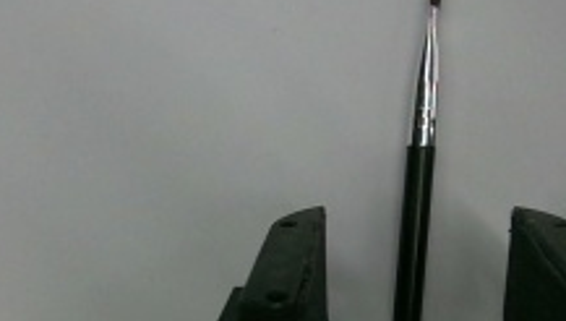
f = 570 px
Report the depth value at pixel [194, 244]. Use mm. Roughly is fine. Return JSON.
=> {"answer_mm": 122}
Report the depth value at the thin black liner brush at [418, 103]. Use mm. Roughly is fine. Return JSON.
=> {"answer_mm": 120}
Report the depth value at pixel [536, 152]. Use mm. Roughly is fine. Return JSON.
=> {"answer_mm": 116}
